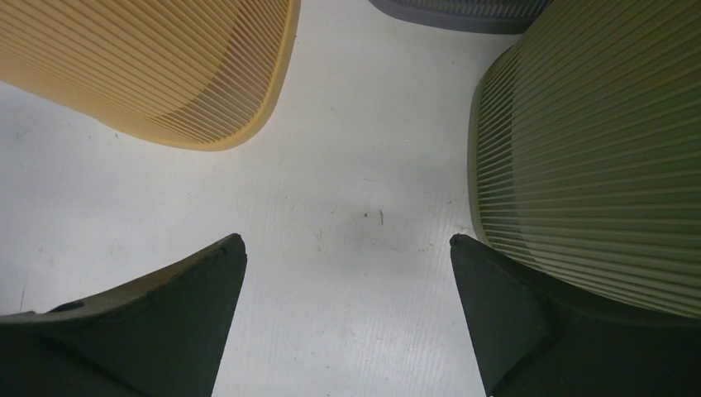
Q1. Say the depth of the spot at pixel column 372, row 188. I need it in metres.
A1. 0.372 metres

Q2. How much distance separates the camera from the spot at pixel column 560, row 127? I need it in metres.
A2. 0.204 metres

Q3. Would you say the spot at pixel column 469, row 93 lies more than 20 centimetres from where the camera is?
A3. yes

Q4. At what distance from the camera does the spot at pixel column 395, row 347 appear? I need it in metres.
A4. 0.363 metres

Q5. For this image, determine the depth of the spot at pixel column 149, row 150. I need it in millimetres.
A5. 408 millimetres

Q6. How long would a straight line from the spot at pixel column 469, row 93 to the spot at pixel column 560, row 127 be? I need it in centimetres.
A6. 17.2 centimetres

